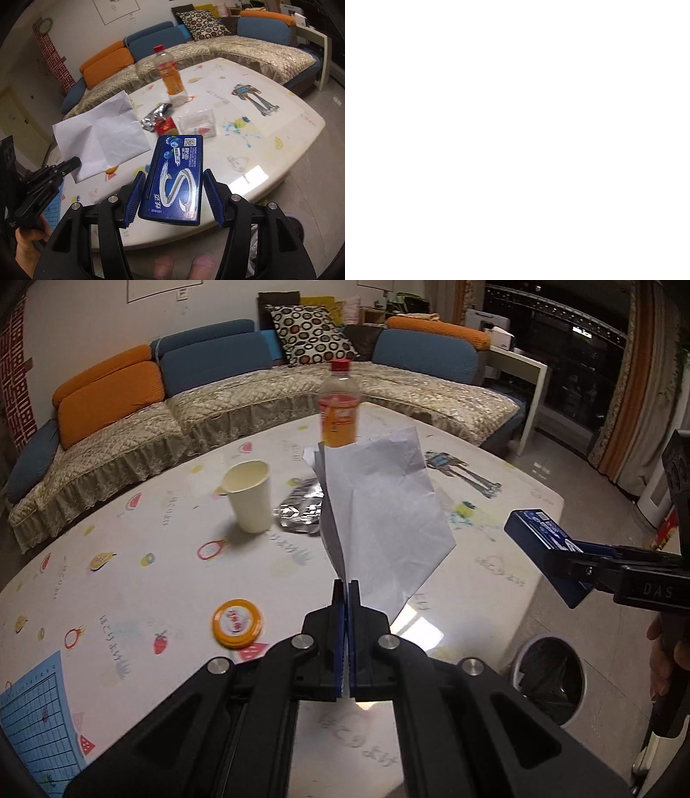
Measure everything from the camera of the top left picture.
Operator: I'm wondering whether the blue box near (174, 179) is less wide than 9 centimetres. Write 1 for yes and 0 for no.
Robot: 1
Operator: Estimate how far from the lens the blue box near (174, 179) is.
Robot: 10.5 centimetres.
